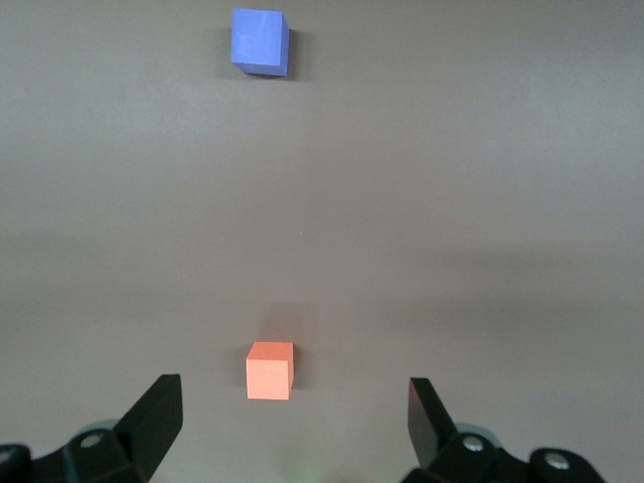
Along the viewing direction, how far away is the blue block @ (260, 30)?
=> roughly 46.1 cm
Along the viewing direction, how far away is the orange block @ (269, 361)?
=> roughly 55.8 cm
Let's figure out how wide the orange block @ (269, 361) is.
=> roughly 6.7 cm
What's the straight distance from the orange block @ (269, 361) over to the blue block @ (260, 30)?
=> roughly 43.5 cm
